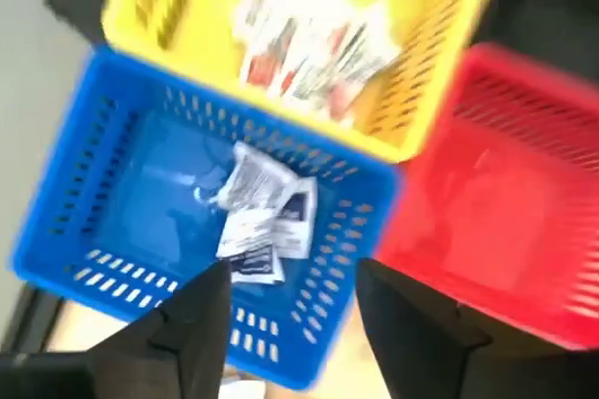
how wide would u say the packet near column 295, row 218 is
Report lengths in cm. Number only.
2.0

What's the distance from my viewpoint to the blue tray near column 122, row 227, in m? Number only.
0.213

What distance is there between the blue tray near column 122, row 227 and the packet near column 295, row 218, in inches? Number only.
4.0

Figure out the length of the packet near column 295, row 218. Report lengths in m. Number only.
0.046

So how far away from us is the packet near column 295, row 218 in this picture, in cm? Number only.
20.8

